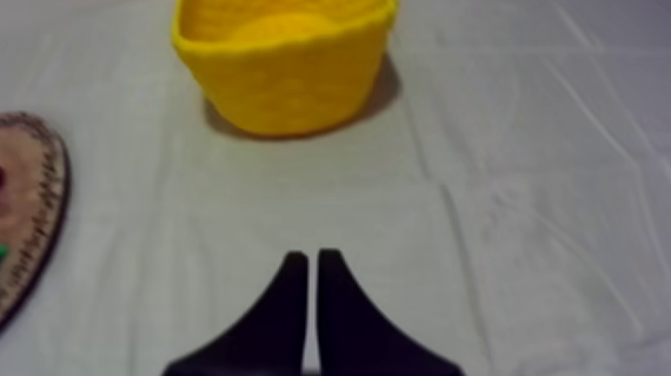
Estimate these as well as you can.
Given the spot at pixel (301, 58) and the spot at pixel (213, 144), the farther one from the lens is the spot at pixel (213, 144).
